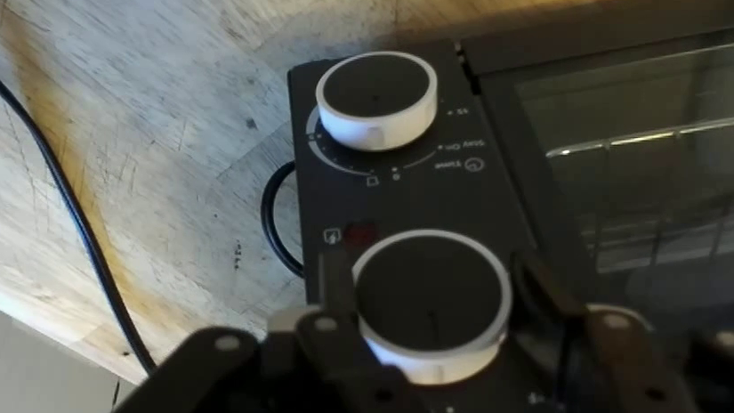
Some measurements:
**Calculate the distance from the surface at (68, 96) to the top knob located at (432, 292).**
Roughly 21.7 centimetres

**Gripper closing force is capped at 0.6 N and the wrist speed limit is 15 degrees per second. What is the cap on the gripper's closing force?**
0.6 N

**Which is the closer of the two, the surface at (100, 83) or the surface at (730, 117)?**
The surface at (730, 117)

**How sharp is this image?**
It is somewhat soft and blurry, especially the dark gripper parts along the bottom edge.

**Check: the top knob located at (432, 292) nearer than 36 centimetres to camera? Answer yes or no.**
Yes

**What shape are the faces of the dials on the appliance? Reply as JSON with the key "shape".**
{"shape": "round"}

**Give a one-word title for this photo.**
Knobs

